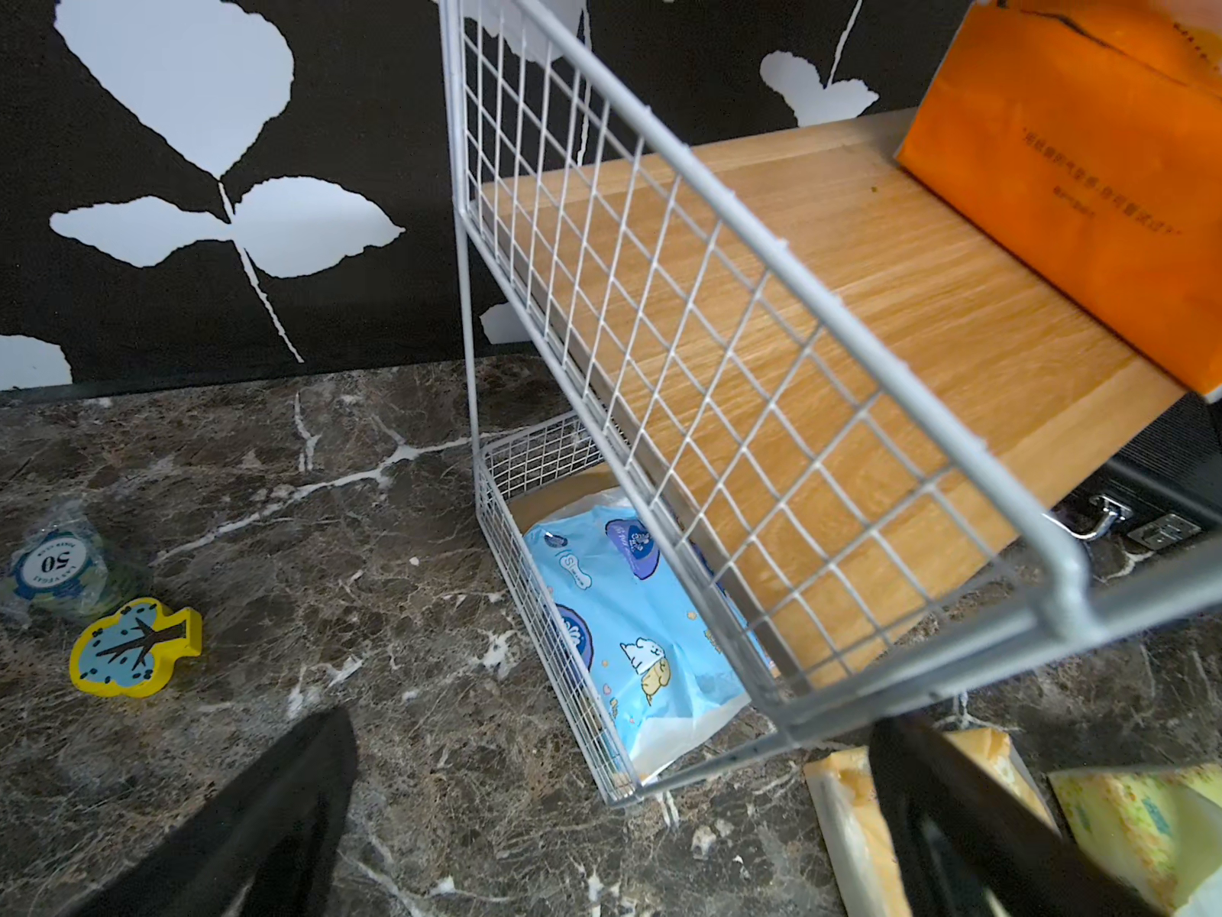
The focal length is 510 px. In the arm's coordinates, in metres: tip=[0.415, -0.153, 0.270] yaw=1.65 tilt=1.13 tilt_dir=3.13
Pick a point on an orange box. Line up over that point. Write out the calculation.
Orange box: pixel (1171, 186)
Going straight down, the gripper lands at: (535, 823)
Offset right in the image ≈ 0.178 m
Offset up in the image ≈ 0.151 m
Image right, in the arm's axes = (cos(yaw), sin(yaw)) = (cos(1.65), sin(1.65)) = (-0.079, 0.997)
Image up, in the arm's axes = (-sin(yaw), cos(yaw)) = (-0.997, -0.079)
Move = offset right × image right + offset up × image up = 0.178 × (-0.079, 0.997) + 0.151 × (-0.997, -0.079) = (-0.165, 0.166) m
New position = tip + move = (0.415, -0.153) + (-0.165, 0.166) = (0.250, 0.013) m
Length of the move = √((-0.165)² + 0.166²) = 0.234 m
Lined up before the move (within 0.02 m)? 0.234 ≥ 0.02, so no
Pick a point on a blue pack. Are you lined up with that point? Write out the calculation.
Blue pack: pixel (672, 692)
Going straight down, the gripper lands at: (535, 823)
Offset right in the image ≈ 0.065 m
Offset up in the image ≈ 0.053 m
Image right, in the arm's axes = (cos(yaw), sin(yaw)) = (cos(1.65), sin(1.65)) = (-0.079, 0.997)
Image up, in the arm's axes = (-sin(yaw), cos(yaw)) = (-0.997, -0.079)
Move = offset right × image right + offset up × image up = 0.065 × (-0.079, 0.997) + 0.053 × (-0.997, -0.079) = (-0.058, 0.061) m
New position = tip + move = (0.415, -0.153) + (-0.058, 0.061) = (0.357, -0.092) m
Length of the move = √((-0.058)² + 0.061²) = 0.084 m
Lined up (within 0.02 m)? 0.084 ≥ 0.02, so no
